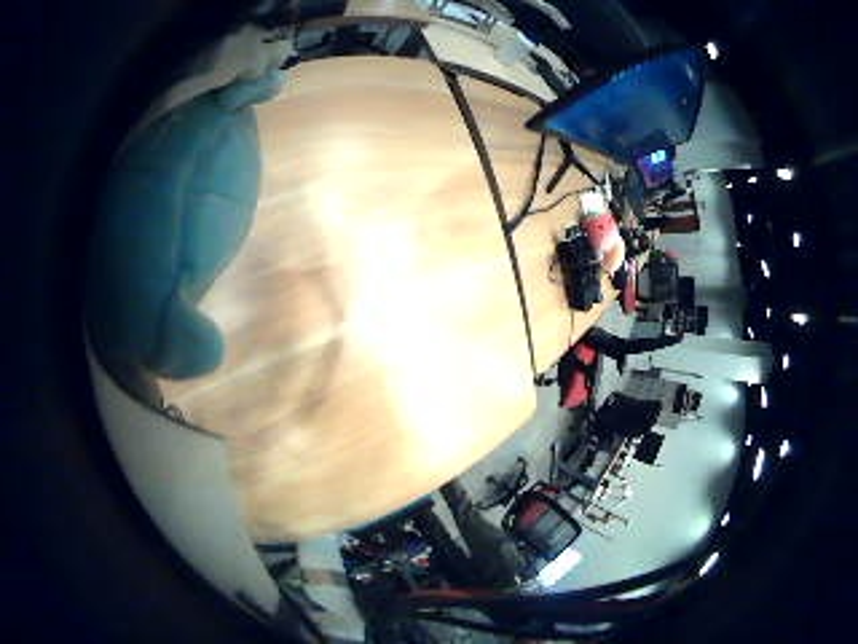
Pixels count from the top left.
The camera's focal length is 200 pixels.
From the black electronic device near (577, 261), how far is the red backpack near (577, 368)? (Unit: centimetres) My estimate is 70.5 centimetres.
